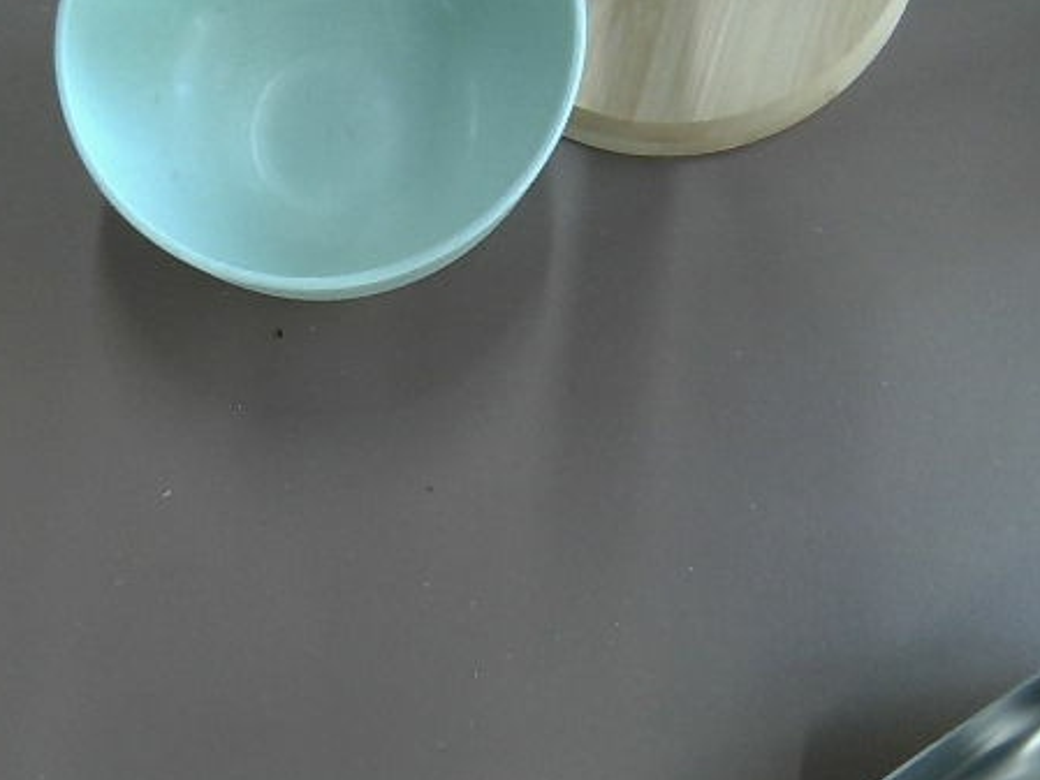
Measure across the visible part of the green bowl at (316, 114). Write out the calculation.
Real span ≈ 12.3 cm
Edges: (70, 137), (561, 137)
Apparent span = 561 - 70 = 491 px
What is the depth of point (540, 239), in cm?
31.8
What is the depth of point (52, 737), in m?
0.314
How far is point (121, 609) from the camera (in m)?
0.316
